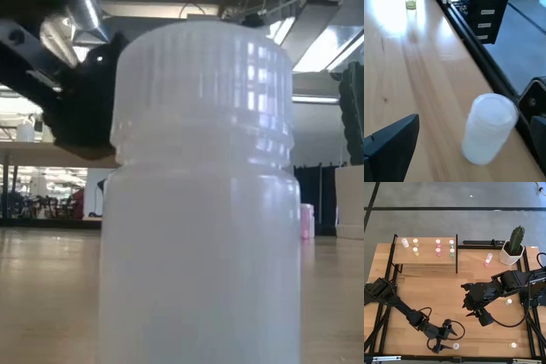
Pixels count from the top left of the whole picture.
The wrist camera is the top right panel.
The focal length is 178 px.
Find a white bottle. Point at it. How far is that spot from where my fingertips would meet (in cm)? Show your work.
Where the fingertips would meet: pixel (475, 124), depth: about 11.0 cm
White bottle: pixel (488, 127), depth: about 11.9 cm
Forward = object depth - fingertip depth = 11.9 - 11.0 = 0.9 cm
Right of the fingertips: about 0.9 cm
Down from the fingertips: about 0.4 cm
Distance = sqrt(forward^2 + right^2 + down^2) = sqrt(0.9^2 + 0.9^2 + 0.4^2) = 1.3 cm
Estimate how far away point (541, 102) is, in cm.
16.1
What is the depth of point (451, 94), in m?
0.214
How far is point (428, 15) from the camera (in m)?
0.348
